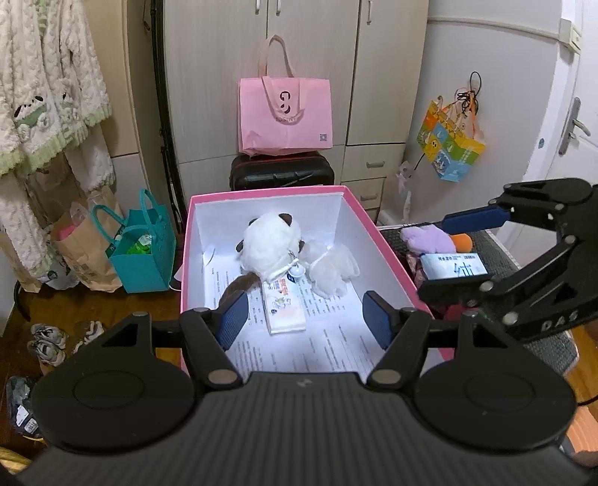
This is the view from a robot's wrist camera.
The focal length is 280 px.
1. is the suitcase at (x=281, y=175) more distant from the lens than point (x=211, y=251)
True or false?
True
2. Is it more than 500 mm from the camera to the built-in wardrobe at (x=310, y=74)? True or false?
True
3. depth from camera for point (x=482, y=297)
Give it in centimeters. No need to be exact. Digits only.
12
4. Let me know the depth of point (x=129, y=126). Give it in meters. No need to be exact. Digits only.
0.89
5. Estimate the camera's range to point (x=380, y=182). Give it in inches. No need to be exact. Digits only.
54
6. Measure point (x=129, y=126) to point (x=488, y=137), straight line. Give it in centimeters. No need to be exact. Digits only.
134
